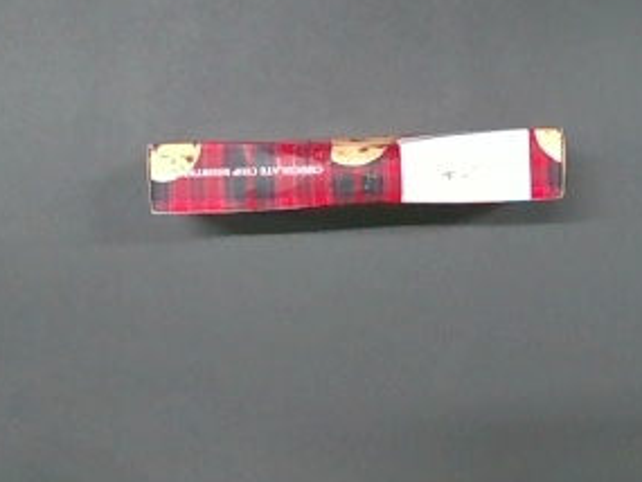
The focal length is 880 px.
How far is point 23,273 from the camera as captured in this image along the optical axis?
547mm

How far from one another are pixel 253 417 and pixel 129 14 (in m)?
0.26

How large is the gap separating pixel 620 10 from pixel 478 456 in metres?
0.29

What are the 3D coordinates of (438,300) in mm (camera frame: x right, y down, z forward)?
(74, 38, 548)

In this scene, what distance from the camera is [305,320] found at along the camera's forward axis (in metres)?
0.55

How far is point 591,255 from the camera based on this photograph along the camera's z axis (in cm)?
54.5

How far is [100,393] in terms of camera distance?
55.4 cm

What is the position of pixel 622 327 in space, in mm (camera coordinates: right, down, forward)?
(191, 55, 547)

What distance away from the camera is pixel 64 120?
54.1 centimetres

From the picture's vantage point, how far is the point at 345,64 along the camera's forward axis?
1.777 ft

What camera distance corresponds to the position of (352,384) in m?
0.55

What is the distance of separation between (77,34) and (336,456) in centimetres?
30.8

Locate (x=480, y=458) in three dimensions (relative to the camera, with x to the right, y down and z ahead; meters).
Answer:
(0.103, 0.140, 0.555)

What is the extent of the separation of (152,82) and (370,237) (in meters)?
0.16

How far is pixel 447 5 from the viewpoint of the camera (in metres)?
0.54

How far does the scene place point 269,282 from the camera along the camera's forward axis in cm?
54.8

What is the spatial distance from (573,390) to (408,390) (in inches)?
4.13

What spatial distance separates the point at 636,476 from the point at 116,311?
0.35 m
